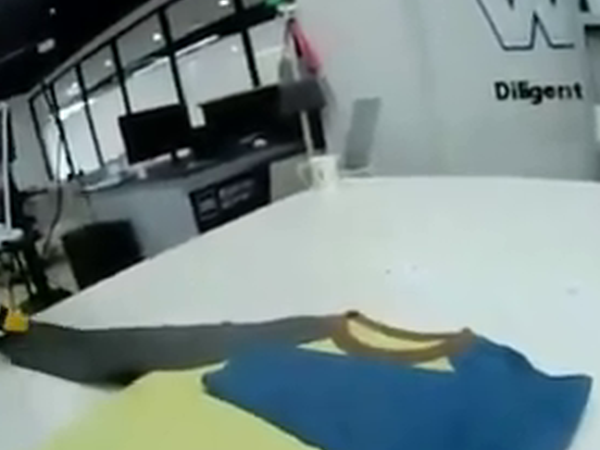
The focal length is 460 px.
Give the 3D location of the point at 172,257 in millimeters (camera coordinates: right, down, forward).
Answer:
(-232, 57, 820)

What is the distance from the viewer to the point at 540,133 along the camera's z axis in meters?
2.348

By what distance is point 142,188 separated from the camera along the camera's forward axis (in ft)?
7.894

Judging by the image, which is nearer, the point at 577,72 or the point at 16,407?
the point at 16,407

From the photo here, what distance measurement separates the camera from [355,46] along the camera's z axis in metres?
2.606

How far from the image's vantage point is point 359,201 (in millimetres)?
971

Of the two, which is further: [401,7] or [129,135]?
[129,135]

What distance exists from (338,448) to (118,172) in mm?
2941

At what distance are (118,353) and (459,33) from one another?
2612 millimetres

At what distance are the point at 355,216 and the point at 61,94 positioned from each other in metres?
6.298

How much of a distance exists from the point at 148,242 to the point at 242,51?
226.7cm

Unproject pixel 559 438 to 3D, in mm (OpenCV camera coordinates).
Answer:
(168, 123, 232)

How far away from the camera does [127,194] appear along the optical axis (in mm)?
2504

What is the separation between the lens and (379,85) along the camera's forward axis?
261.4 cm

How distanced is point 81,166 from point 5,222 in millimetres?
5598

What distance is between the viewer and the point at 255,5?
377.7 centimetres

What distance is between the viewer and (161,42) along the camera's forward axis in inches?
178.88

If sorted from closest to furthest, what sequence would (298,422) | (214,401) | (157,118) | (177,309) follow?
(298,422)
(214,401)
(177,309)
(157,118)

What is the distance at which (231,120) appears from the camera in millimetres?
3669

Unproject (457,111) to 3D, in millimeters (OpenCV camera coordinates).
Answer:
(947, -699, 2603)

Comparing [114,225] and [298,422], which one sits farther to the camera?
[114,225]

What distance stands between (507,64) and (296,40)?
4.098 ft

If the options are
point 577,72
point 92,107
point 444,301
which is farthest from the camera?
point 92,107
